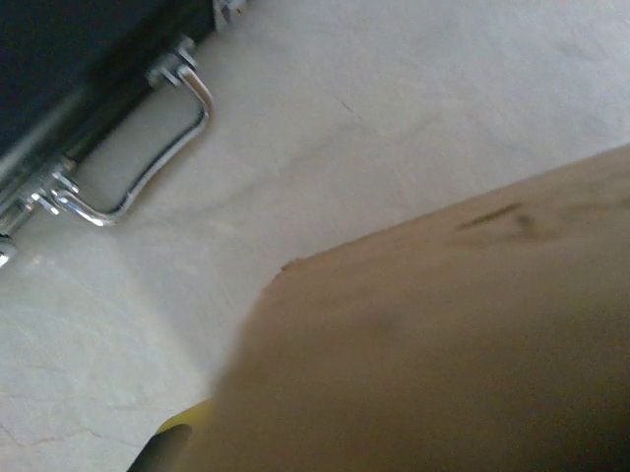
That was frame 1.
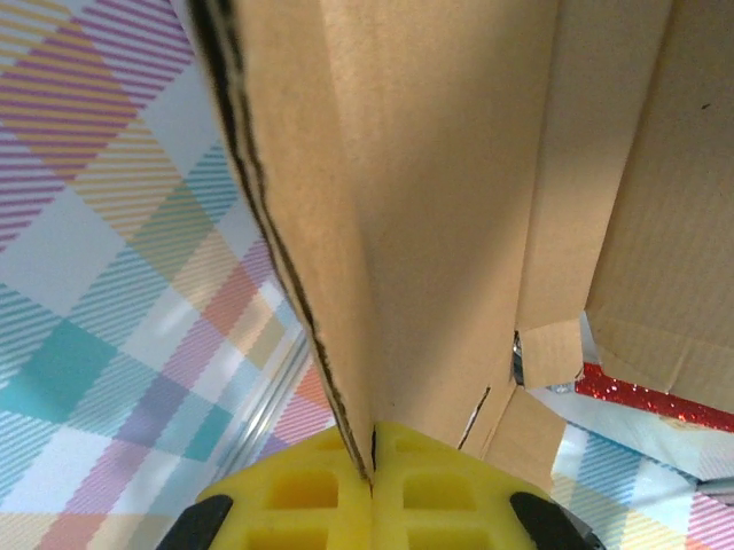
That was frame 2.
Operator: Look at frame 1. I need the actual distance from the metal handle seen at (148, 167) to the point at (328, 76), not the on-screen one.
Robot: Just about 133 millimeters.
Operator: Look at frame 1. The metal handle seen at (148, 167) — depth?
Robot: Depth: 230 millimeters.
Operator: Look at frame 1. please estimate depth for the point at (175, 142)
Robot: That's 233 millimeters.
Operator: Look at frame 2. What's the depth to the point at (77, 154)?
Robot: It's about 355 millimeters away.
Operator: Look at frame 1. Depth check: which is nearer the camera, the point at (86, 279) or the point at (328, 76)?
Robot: the point at (86, 279)
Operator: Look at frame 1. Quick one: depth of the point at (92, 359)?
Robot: Around 225 millimeters.
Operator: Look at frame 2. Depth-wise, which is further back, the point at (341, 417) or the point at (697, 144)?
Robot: The point at (697, 144) is the farther one.
